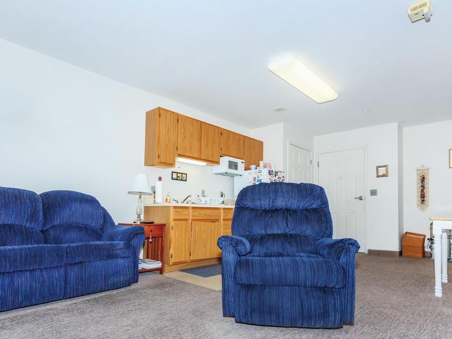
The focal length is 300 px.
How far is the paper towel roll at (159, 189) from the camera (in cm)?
429.7
